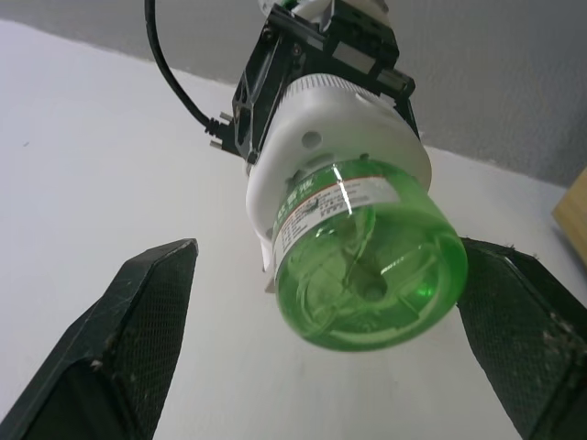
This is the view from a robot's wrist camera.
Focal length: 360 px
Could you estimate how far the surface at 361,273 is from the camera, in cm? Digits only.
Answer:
8.8
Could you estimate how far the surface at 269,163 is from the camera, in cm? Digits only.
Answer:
10.9
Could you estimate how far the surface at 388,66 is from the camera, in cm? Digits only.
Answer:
15.7
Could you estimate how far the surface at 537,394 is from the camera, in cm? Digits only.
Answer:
6.5
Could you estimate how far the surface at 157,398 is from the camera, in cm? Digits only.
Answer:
7.0
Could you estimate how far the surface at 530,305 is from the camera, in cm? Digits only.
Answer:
6.7
